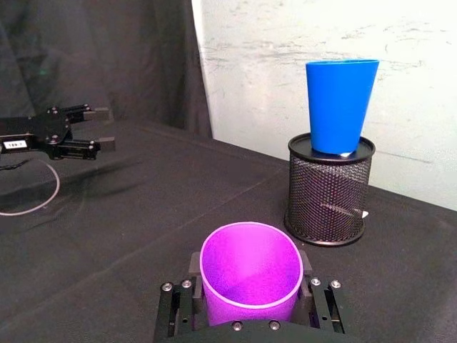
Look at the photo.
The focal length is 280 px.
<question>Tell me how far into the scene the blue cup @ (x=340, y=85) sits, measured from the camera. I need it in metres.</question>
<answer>Roughly 0.235 metres.</answer>
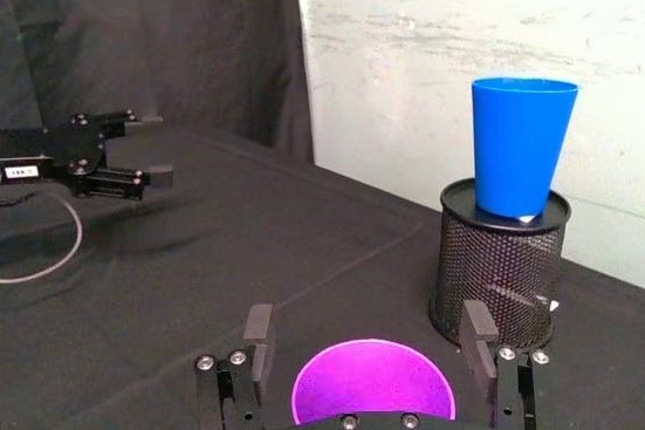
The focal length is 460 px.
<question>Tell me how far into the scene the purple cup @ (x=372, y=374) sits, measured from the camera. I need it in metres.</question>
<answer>Roughly 0.204 metres.</answer>
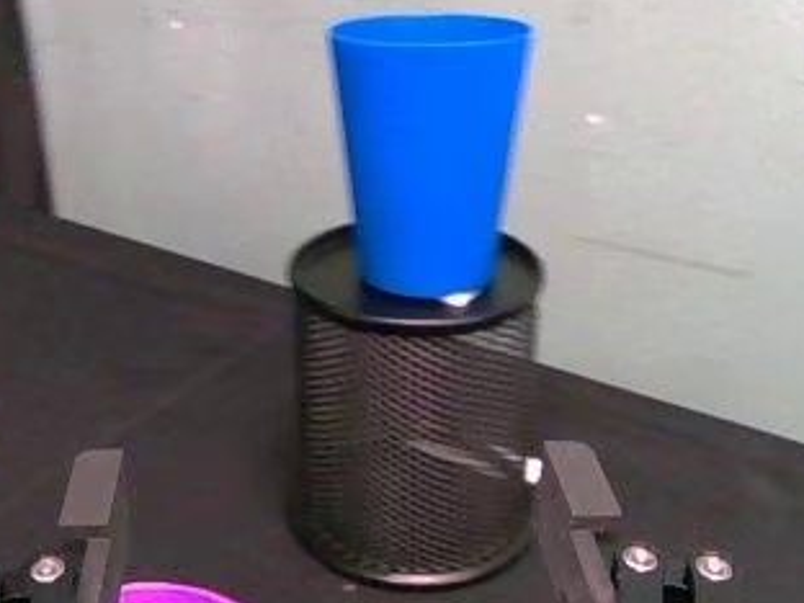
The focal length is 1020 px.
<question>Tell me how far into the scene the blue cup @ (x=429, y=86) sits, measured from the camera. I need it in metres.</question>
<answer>Roughly 0.291 metres.</answer>
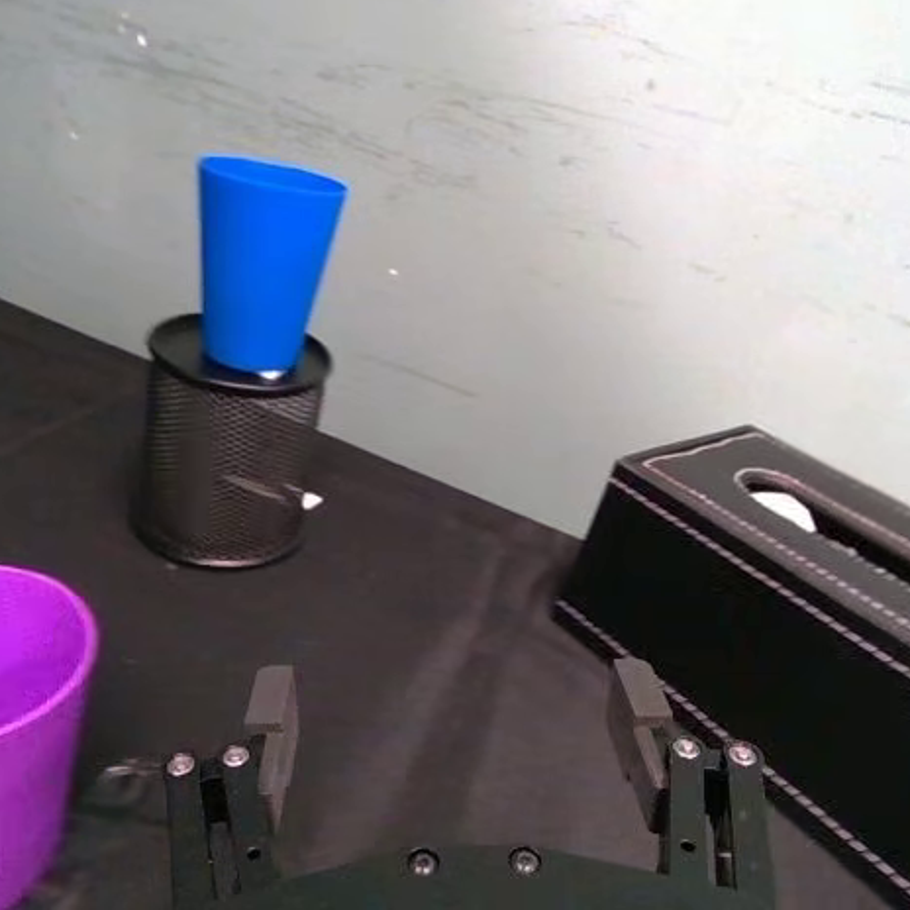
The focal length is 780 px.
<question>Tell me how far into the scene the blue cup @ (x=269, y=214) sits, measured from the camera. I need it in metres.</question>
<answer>Roughly 0.301 metres.</answer>
